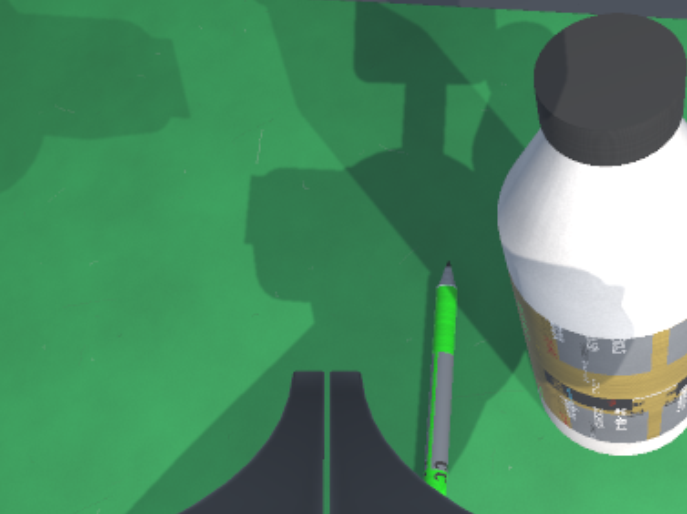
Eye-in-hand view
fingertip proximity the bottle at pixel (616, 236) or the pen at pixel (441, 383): bottle
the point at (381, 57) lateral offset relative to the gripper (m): 0.026 to the right
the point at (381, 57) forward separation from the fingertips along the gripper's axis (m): 0.315
